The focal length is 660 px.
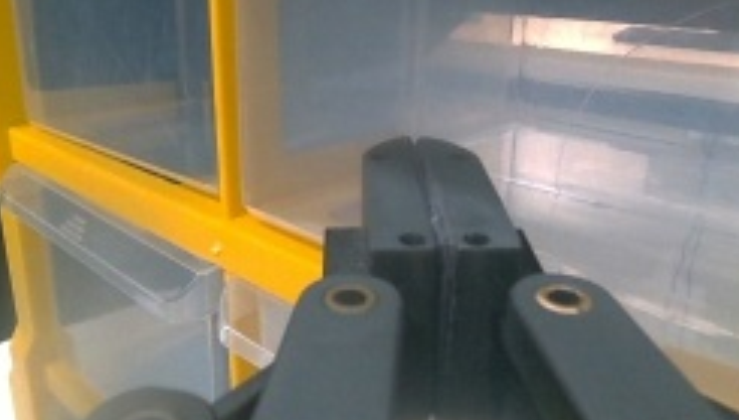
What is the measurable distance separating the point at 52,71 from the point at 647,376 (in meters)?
0.206

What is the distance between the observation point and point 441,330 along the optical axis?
0.087 m

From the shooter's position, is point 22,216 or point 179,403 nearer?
point 179,403

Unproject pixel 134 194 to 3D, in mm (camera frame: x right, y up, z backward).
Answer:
(-65, 4, -180)

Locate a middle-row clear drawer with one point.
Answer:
(653,95)

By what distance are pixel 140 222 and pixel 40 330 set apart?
4.13 inches

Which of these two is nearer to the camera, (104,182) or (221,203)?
(221,203)

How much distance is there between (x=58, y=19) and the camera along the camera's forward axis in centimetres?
20.2

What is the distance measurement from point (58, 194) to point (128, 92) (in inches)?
1.71

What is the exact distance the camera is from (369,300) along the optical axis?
0.073m

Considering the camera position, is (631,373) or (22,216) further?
(22,216)

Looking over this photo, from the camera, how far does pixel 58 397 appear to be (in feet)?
0.841

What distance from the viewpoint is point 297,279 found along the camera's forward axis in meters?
0.133

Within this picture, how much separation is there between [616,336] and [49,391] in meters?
0.249

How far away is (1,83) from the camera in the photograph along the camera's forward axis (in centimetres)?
22.0

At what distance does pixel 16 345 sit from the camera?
0.851ft

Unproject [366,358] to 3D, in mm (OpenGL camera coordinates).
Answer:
(0, -14, -64)

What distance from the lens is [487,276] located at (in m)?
0.085
